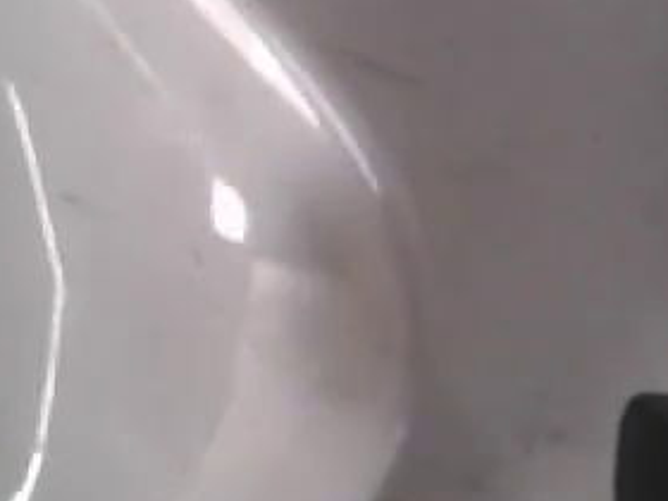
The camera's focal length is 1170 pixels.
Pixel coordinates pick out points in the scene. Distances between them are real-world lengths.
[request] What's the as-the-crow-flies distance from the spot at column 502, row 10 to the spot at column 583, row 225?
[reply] Approximately 3.1 centimeters.
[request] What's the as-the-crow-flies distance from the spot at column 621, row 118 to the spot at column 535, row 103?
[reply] Approximately 1.1 centimeters.
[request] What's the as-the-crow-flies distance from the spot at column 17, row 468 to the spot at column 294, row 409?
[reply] Approximately 4.1 centimeters.
